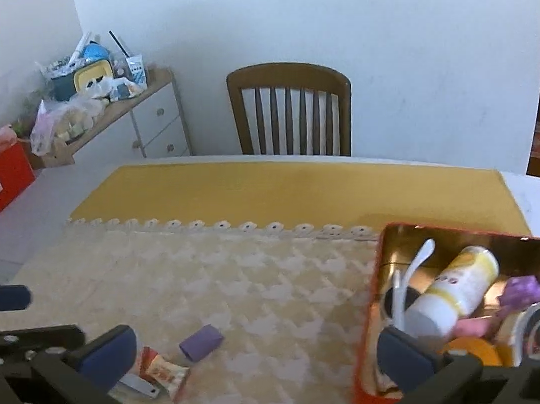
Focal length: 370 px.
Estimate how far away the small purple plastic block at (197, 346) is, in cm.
34.4
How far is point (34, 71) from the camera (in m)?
0.88
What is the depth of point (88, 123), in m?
0.85
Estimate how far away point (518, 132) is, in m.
1.03
